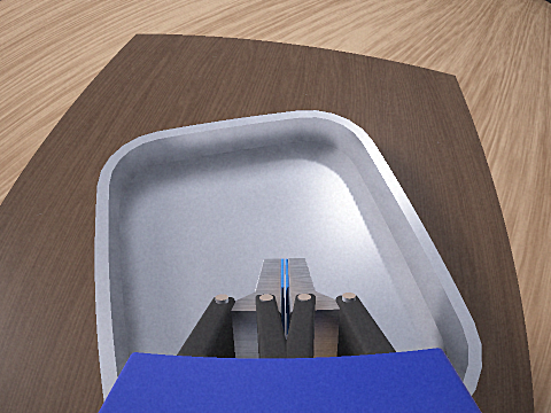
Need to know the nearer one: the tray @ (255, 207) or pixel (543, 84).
The tray @ (255, 207).

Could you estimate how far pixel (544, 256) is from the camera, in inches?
Roughly 8.2 in.

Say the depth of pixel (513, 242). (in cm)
Roughly 21.4 cm.

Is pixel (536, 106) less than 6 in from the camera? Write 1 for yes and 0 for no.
0

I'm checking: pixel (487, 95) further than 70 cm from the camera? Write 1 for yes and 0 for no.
0

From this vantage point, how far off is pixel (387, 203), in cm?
Roughly 20.9 cm.

